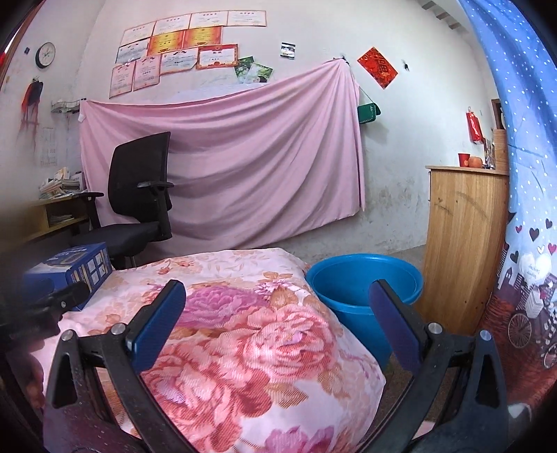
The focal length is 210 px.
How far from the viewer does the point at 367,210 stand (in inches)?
55.58

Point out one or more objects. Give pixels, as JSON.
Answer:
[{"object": "wooden cabinet", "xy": [463, 240]}, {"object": "clock", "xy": [45, 55]}]

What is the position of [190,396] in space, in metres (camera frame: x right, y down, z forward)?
(-0.065, 0.133, 0.113)

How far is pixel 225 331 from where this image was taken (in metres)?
0.208

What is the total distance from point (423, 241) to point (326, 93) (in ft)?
4.883

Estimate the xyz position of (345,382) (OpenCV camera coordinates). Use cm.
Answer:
(6.3, 14.5, 14.5)

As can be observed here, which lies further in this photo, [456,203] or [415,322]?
[456,203]

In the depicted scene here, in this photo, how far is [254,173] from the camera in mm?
1177

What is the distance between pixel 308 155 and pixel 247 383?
120.0 cm

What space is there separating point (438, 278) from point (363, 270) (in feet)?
1.592

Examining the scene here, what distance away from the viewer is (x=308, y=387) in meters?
0.128

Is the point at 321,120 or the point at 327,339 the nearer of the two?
the point at 327,339

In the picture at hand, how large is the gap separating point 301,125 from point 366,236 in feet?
2.894

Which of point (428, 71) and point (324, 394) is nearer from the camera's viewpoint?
point (324, 394)

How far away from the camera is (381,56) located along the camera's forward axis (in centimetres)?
119.7

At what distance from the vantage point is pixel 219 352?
17.3 centimetres

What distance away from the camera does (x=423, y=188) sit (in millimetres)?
1484

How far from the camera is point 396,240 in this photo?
1517mm
